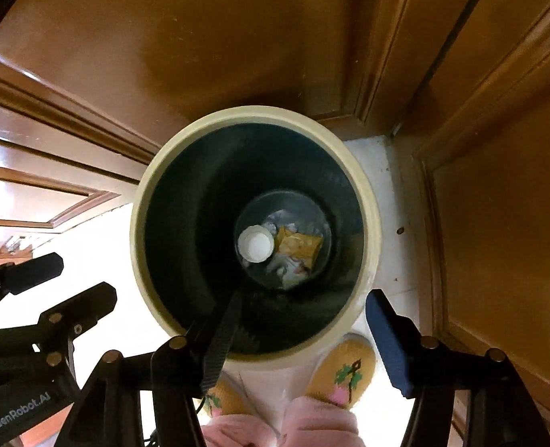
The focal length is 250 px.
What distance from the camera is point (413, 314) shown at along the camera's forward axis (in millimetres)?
327

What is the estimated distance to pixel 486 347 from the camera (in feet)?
0.504

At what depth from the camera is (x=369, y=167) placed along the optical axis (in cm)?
34.8

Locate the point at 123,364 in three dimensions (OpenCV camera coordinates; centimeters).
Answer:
(-5.3, 4.6, 6.3)

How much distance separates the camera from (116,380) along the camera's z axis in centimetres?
5.4

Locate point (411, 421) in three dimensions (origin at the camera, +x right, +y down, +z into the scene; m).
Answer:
(0.033, 0.050, 0.041)

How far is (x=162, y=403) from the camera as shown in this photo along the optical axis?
0.047 meters

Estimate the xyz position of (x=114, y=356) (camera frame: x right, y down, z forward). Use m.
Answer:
(-0.056, 0.044, 0.063)

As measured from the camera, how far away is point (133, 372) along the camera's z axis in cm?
6.1

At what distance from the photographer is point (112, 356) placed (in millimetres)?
63

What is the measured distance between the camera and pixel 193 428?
0.042 metres

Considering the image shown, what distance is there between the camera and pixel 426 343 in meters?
0.065
